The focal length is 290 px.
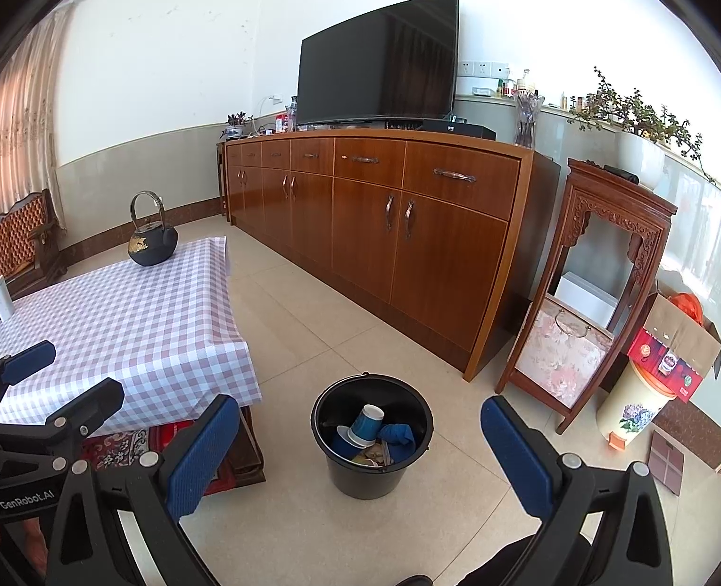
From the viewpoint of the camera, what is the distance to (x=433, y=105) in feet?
3.178

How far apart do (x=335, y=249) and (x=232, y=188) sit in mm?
1432

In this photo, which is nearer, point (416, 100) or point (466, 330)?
point (466, 330)

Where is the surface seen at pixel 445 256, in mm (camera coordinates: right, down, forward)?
(266, -116, 874)

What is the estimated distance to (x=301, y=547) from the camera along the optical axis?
44.8cm

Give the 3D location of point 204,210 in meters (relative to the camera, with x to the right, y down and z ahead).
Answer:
(-1.600, -0.880, 2.607)

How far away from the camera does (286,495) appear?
56.3 cm

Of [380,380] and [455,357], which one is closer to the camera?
[380,380]

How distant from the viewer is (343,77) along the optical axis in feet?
4.115

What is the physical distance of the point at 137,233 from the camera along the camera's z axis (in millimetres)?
561

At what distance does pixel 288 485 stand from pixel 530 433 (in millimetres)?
713

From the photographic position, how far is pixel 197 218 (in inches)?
101.60

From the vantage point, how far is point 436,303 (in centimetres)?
96.0

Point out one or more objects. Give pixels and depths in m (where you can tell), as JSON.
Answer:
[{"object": "long wooden sideboard", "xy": [380, 224], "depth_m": 1.046}, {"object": "kettle", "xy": [151, 243], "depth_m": 0.565}, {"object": "table", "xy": [135, 328], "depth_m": 0.389}, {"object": "black bucket", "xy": [371, 434], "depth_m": 0.615}, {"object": "carved stand", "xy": [645, 238]}]

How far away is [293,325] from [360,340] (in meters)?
0.291

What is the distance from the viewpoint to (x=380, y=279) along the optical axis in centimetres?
114.5

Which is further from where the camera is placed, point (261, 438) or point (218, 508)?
point (261, 438)

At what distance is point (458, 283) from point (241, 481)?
32.32 inches
